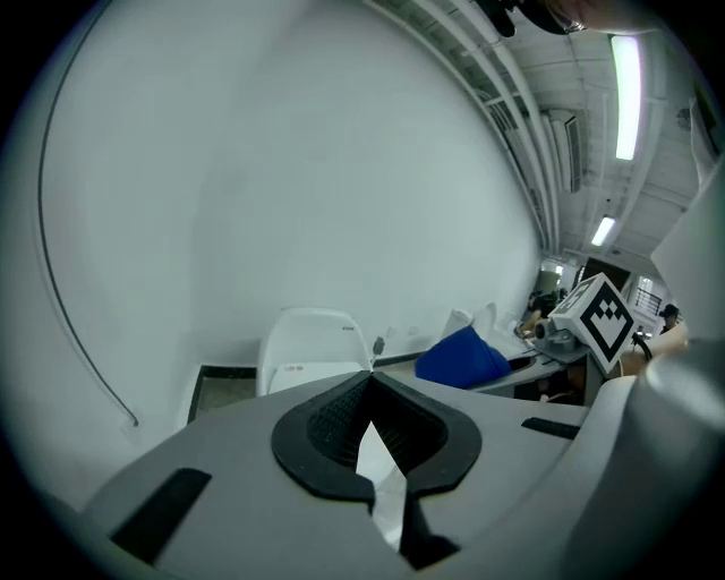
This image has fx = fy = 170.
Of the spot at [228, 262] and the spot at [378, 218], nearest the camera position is the spot at [228, 262].
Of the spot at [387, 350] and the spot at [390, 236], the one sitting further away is the spot at [387, 350].
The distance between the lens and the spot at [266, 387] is 437 millimetres.
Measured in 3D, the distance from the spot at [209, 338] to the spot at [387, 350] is 1260 millimetres.
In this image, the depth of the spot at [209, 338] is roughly 705 millimetres.
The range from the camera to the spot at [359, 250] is 980 millimetres.
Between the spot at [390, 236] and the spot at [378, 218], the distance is 138 millimetres.
